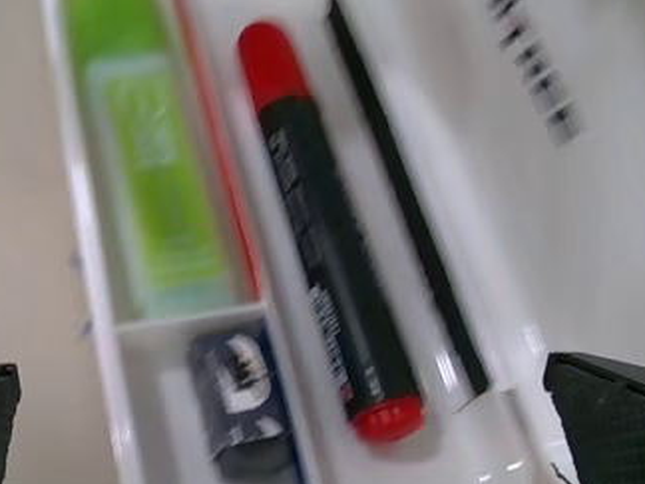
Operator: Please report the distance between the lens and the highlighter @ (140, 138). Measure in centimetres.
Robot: 19.7 cm
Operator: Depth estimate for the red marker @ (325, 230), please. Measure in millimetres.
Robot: 191 mm
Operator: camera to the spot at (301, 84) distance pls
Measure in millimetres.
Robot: 216 mm
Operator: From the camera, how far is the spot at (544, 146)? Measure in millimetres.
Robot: 171 mm
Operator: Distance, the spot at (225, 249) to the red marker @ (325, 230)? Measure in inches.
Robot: 1.0 in
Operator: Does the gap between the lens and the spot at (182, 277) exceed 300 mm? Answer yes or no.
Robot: no
